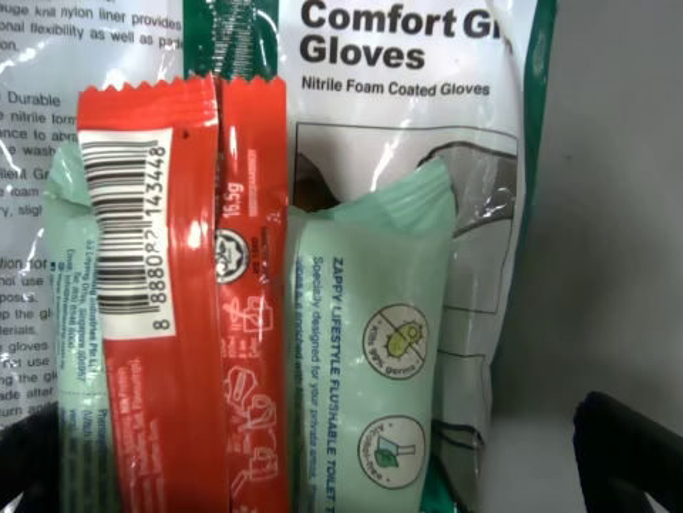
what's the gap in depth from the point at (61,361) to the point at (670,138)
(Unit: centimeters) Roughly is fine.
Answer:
3 centimeters
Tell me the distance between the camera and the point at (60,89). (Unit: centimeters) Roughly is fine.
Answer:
9 centimeters
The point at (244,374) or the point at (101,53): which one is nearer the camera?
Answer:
the point at (244,374)
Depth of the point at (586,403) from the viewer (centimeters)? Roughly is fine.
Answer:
9 centimeters
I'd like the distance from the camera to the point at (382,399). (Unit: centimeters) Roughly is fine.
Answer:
8 centimeters
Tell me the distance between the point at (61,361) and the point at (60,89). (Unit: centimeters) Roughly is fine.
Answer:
5 centimeters
